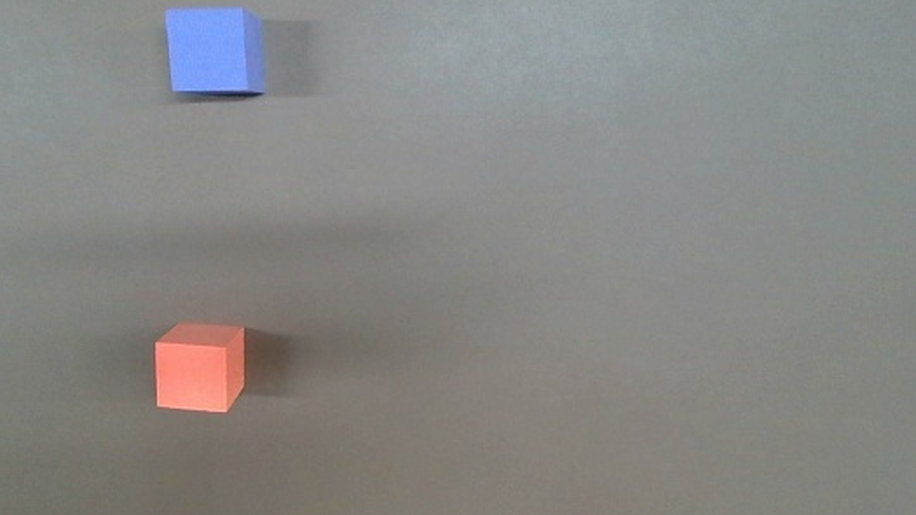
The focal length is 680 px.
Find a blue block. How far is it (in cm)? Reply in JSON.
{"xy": [215, 42], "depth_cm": 50.5}
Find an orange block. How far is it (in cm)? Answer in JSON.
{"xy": [199, 357], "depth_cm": 57.4}
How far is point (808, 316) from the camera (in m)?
0.60
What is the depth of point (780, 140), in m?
0.56
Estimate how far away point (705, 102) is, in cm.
55.6
